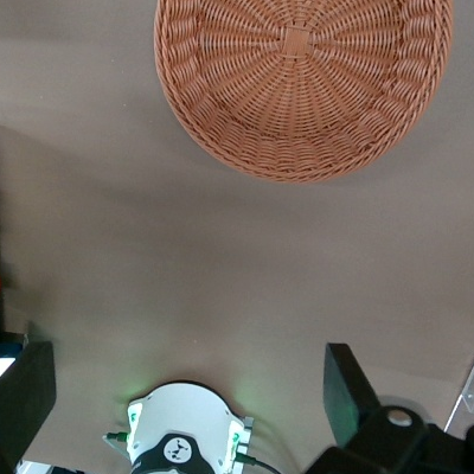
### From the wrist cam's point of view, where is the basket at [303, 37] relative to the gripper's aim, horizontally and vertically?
3.8 inches right, 6.8 inches up.

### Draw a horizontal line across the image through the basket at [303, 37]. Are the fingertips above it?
No.

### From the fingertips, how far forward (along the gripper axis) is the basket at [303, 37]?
14.3 inches.

